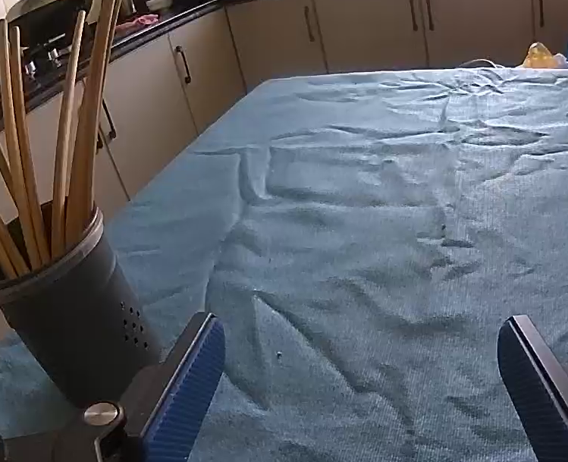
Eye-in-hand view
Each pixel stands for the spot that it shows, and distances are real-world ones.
- what is distance between the point at (352, 55) and the point at (390, 397)
- Around 149.6 cm.
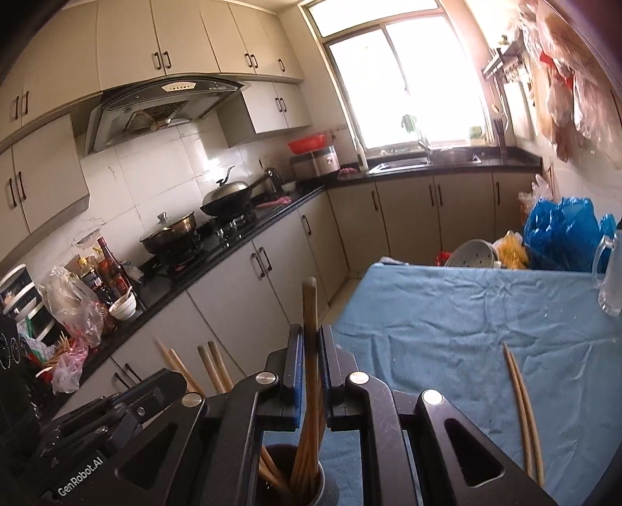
- what is distance between the point at (350, 71) and the point at (476, 220)
- Around 156.7 cm.
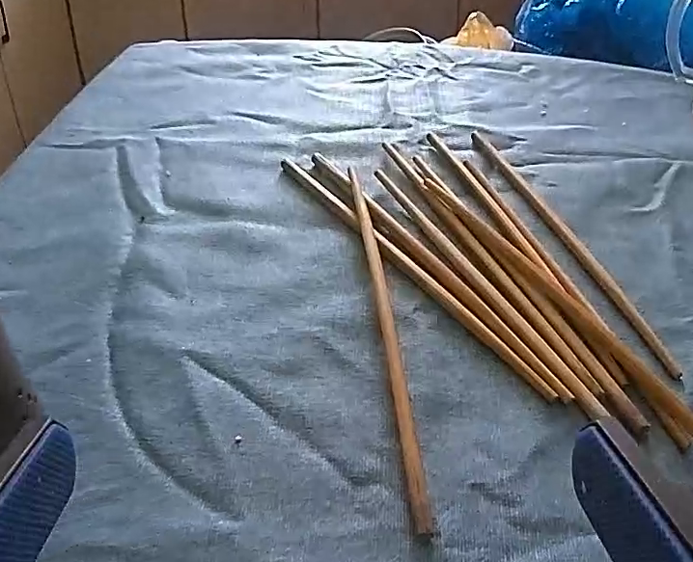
- what is distance between the point at (251, 558) and the point at (215, 23)
- Around 152.4 cm.
